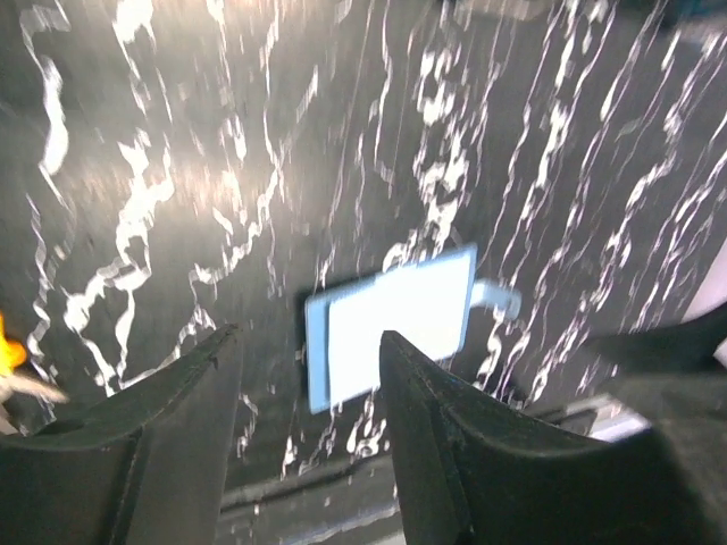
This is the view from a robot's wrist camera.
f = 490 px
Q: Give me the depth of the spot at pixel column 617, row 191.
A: 492 millimetres.
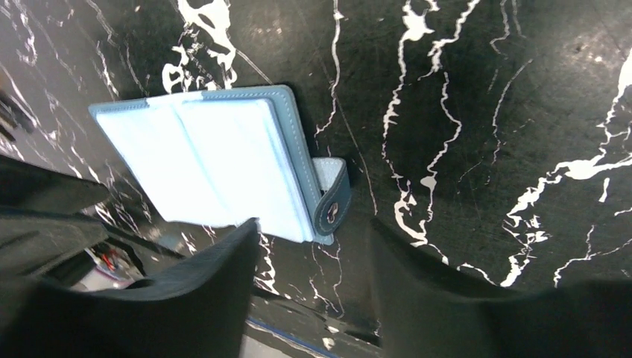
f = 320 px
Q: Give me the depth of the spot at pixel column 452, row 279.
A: 78 millimetres.
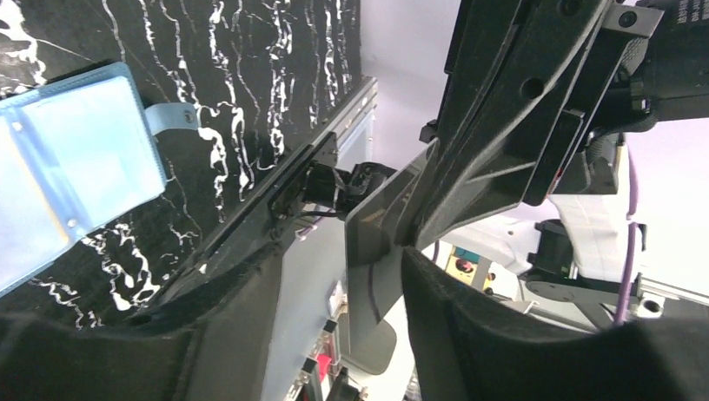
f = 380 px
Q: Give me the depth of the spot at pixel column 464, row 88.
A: 162 millimetres.
